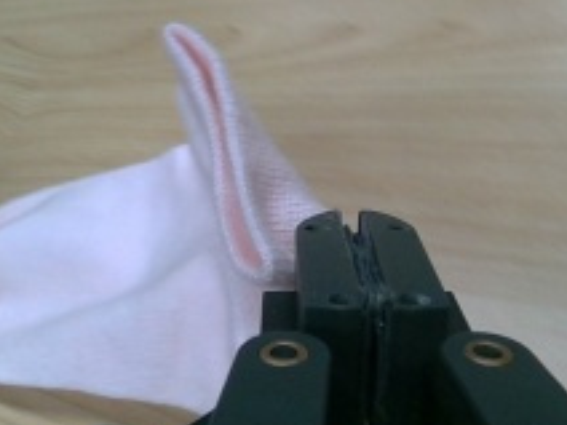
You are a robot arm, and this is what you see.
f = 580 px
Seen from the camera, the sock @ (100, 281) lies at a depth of 188 mm.
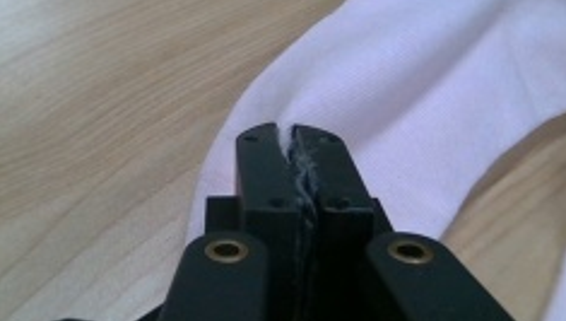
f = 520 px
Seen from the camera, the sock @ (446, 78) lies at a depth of 169 mm.
